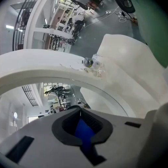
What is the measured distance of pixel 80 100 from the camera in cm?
229.2

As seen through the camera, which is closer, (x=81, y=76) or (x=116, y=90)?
(x=81, y=76)

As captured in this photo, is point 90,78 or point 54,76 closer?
point 54,76

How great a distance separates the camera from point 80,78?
9.13 inches

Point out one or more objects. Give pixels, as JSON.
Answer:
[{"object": "cloth", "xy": [84, 133]}]

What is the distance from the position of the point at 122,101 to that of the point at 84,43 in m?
2.343

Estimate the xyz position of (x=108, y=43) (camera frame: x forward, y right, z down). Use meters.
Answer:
(0.381, 0.241, -0.389)

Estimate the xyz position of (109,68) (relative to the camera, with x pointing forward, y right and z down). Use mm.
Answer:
(351, 192, -115)

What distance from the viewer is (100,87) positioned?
254mm

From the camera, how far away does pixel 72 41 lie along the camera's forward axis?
7.297ft

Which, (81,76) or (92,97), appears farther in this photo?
(92,97)

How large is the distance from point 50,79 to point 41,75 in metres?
0.039

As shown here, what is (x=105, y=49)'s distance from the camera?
1.365 feet

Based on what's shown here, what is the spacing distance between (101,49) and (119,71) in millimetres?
328

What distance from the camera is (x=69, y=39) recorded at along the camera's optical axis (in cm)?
215.1

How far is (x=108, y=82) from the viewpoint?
13.84 inches

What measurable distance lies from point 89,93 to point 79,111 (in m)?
0.566

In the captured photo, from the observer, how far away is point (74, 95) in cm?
280.9
